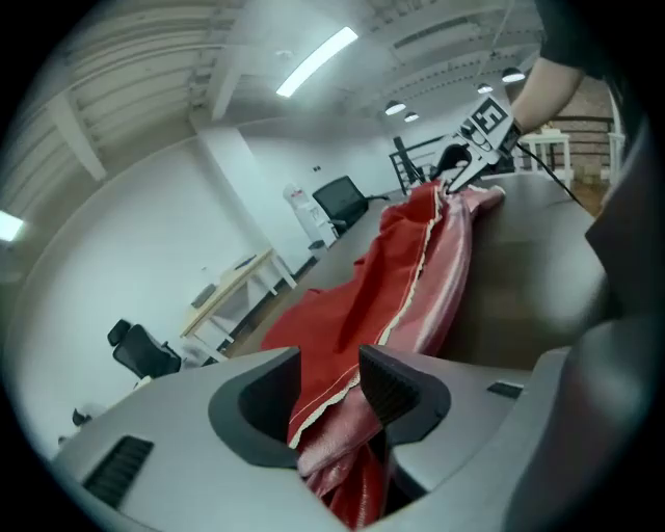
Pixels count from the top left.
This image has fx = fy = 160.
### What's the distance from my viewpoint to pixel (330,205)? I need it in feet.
5.1

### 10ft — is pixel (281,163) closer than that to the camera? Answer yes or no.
yes

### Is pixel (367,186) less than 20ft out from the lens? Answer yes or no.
yes

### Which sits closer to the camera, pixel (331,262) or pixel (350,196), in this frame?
pixel (331,262)

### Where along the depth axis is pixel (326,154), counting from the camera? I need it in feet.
9.9

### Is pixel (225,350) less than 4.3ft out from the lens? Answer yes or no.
no

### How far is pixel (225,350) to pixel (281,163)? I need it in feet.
9.8

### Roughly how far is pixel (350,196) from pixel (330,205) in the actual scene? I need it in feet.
0.8

